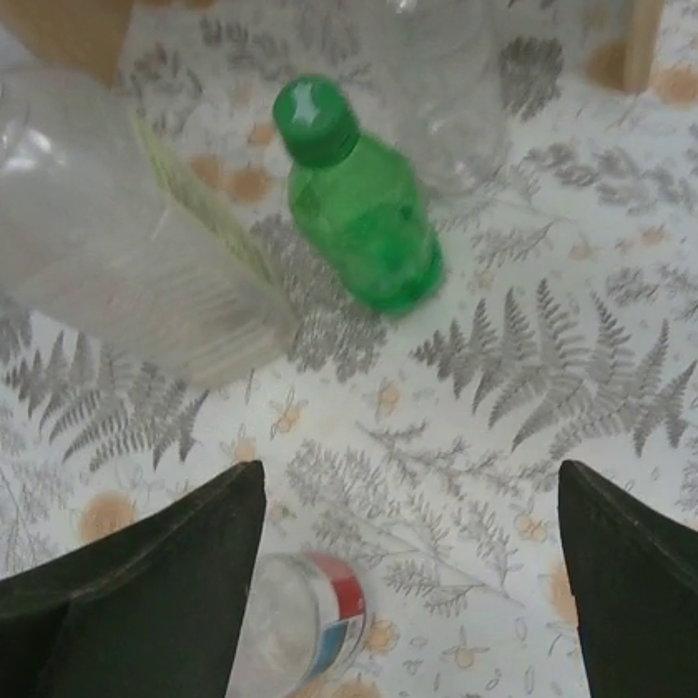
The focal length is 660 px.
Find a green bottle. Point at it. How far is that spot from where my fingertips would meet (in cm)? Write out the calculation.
Where the fingertips would meet: at (410, 477), depth ≈ 14.9 cm
Green bottle: at (358, 206), depth ≈ 28.8 cm
Forward = object depth - fingertip depth = 28.8 - 14.9 = 13.9 cm
Right of the fingertips ≈ -2.4 cm
Down from the fingertips ≈ -10.1 cm
Total distance = √(forward² + right² + down²) = √(13.9² + (-2.4)² + (-10.1)²) = 17.3 cm
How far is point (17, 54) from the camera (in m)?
0.519
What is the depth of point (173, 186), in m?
0.279
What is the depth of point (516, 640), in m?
0.338
